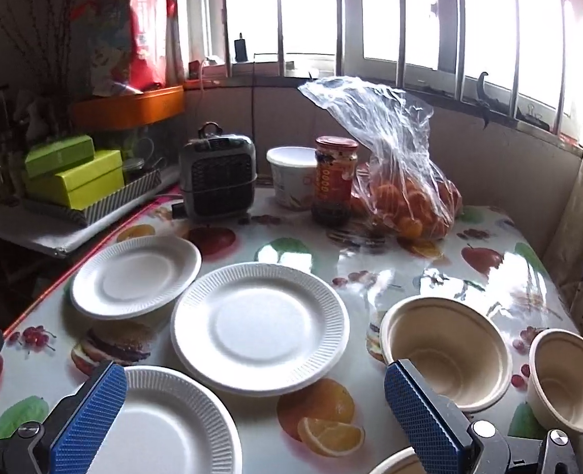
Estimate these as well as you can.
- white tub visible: 1
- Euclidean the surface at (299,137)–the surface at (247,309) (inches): 21.0
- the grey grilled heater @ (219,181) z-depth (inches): 18.1
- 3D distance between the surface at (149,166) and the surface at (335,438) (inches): 28.1
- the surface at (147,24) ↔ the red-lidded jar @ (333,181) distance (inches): 23.6
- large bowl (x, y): (445,351)
